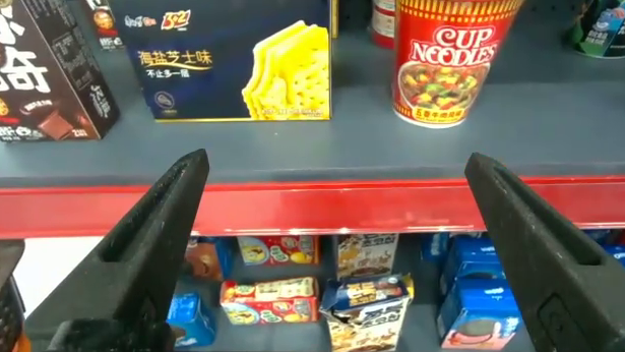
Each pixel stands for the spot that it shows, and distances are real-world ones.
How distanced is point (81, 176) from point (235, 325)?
1.304 ft

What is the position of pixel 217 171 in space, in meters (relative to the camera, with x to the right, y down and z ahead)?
(-0.069, -0.003, 0.247)

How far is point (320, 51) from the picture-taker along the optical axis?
0.25 m

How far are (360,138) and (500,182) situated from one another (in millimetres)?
171

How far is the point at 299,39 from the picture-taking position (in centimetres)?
24.4

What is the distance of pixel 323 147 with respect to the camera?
265 millimetres

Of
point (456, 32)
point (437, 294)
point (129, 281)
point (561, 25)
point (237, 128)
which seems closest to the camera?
point (129, 281)

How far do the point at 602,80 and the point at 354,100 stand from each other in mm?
256

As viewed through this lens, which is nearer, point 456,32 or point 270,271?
point 456,32

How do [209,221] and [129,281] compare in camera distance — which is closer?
[129,281]

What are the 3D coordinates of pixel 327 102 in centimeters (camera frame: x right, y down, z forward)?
(1.3, -6.1, 28.0)

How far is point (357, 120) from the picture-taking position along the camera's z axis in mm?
291

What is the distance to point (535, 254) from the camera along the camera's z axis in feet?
0.28

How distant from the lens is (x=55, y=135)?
28.0 cm

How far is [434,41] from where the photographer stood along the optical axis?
9.07 inches

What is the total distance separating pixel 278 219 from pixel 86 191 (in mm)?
144

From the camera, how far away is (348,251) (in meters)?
0.54
